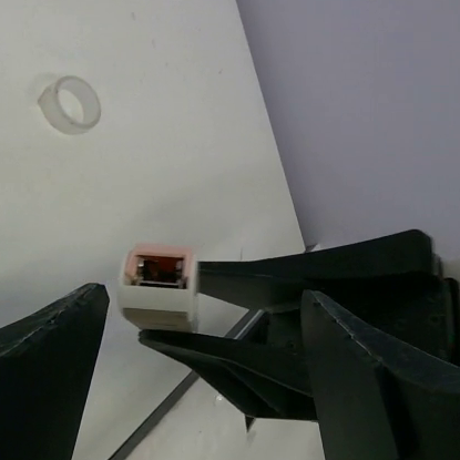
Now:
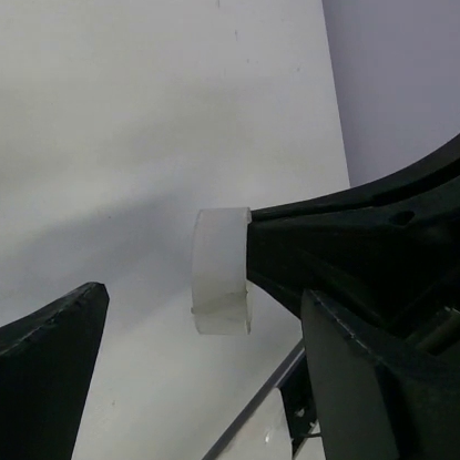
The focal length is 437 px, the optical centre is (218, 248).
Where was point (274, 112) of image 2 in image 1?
[198, 109]
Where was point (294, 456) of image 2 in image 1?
[248, 425]
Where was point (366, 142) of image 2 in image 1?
[295, 136]
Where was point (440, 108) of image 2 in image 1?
[354, 98]
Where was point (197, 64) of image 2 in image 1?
[116, 67]
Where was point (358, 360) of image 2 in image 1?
on the gripper
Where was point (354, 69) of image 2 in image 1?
[276, 71]
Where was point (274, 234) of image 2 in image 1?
moved
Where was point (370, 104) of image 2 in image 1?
[295, 102]
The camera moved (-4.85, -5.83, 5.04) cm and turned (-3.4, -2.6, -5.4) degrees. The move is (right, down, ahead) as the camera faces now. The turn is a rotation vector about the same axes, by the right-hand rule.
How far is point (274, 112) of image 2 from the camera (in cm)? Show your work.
Match in image 1: (198, 109)
Lens distortion: small
Corrected for the turn = (198, 109) rotated by (3.4, 2.6, 5.4) degrees = (232, 80)
Disparity in x = 232 - 274 = -42 px
Pixels from centre = 232 - 218 = 14 px
Depth = (focal length * move right - pixels from centre * move ahead) / disparity = (437 * (-4.85) - 14 * 5.04) / (-42) = (-2119.45 - 70.56) / (-42) = -2190.01 / (-42) = 52.1 cm
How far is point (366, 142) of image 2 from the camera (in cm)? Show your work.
Match in image 1: (295, 136)
Lens distortion: small
Corrected for the turn = (295, 136) rotated by (3.4, 2.6, 5.4) degrees = (329, 116)
Disparity in x = 329 - 366 = -37 px
Pixels from centre = 329 - 218 = 111 px
Depth = (focal length * move right - pixels from centre * move ahead) / disparity = (437 * (-4.85) - 111 * 5.04) / (-37) = (-2119.45 - 559.44) / (-37) = -2678.89 / (-37) = 72.4 cm
